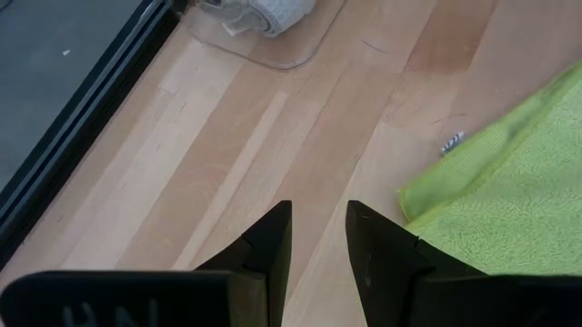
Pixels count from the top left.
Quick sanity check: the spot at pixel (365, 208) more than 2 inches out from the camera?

yes

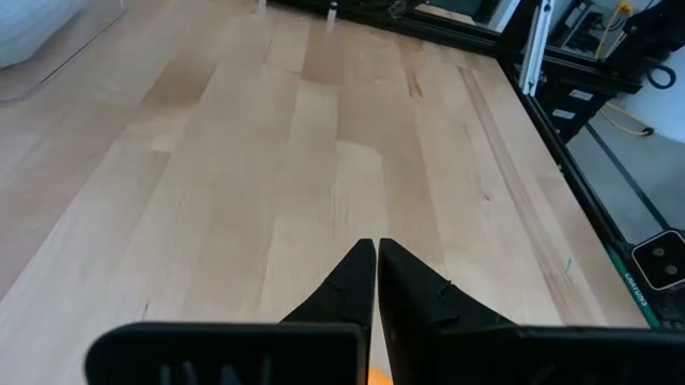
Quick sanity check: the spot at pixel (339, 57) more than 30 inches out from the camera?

no

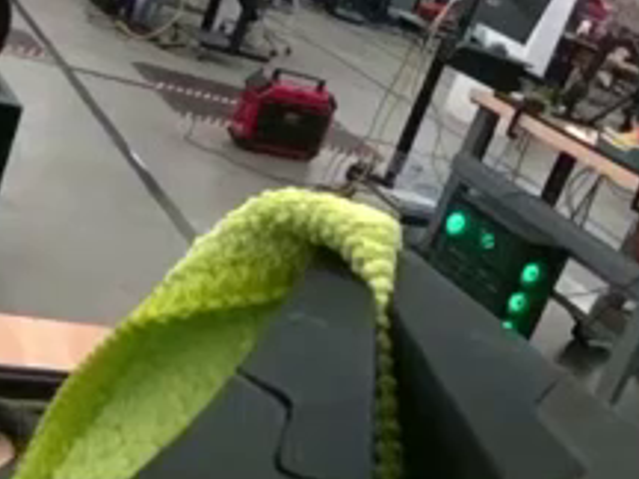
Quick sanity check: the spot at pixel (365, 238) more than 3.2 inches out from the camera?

yes

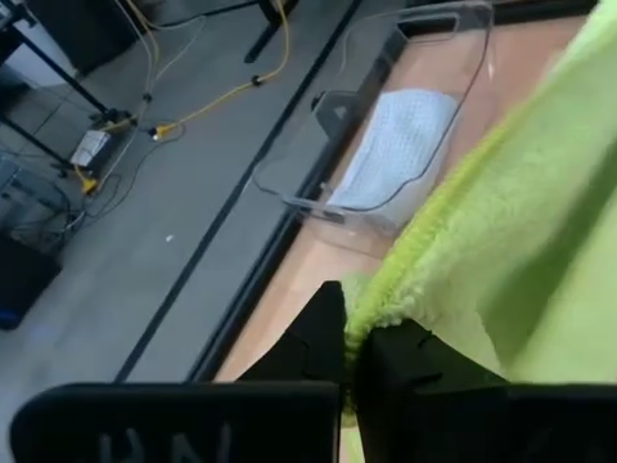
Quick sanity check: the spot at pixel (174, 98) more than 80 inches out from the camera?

yes

